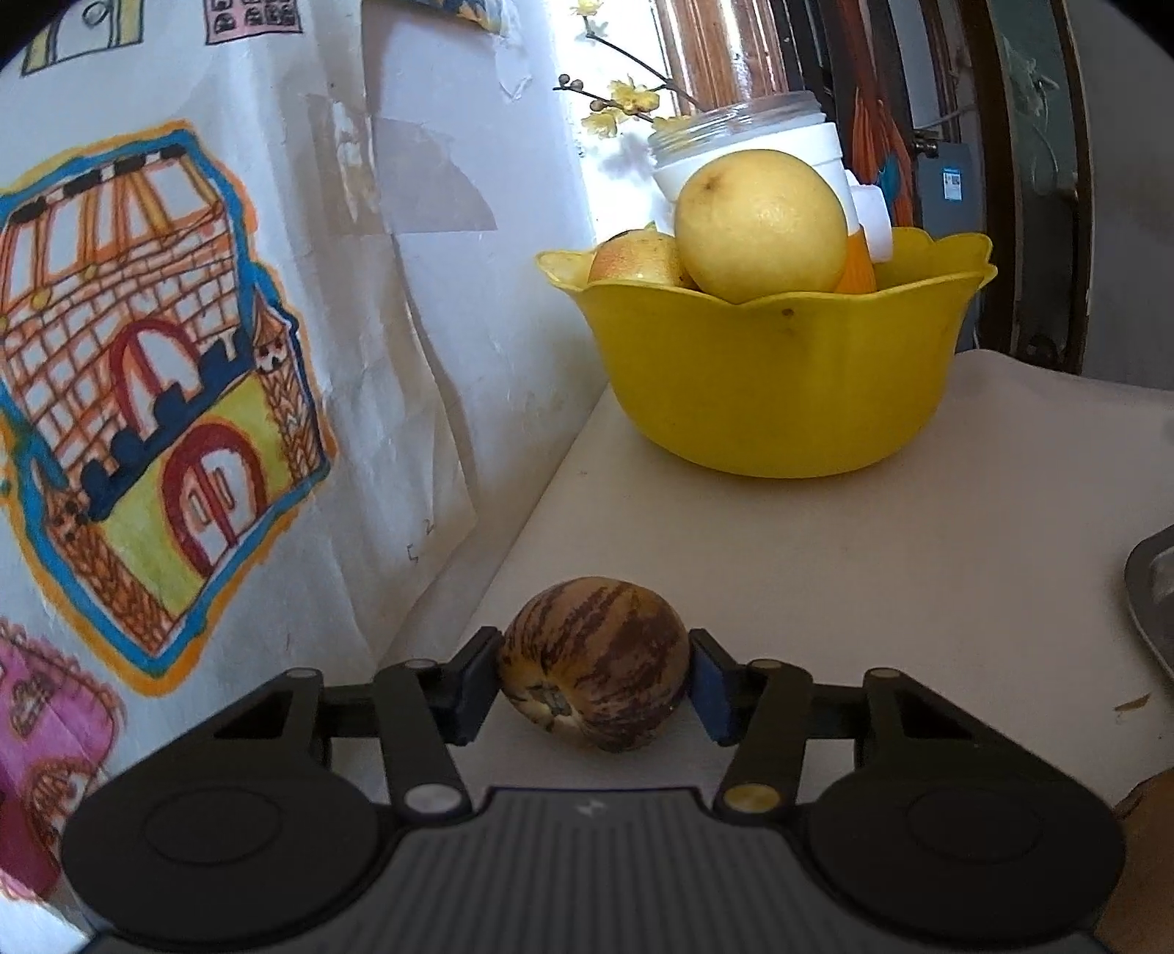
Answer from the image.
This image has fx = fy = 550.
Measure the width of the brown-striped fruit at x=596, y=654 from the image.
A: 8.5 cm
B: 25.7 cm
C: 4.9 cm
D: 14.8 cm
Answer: C: 4.9 cm
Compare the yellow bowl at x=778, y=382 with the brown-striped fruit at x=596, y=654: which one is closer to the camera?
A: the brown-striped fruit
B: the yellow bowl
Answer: A: the brown-striped fruit
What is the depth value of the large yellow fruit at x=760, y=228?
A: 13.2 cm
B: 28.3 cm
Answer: A: 13.2 cm
